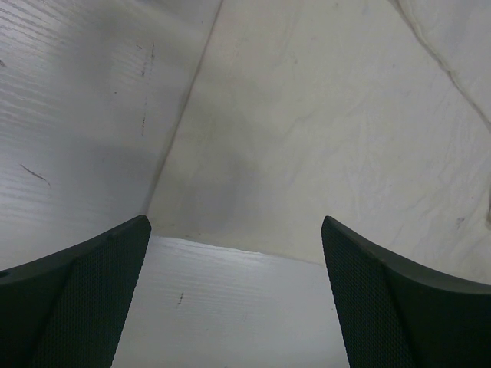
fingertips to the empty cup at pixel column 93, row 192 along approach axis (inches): Not found
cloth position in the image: column 322, row 138
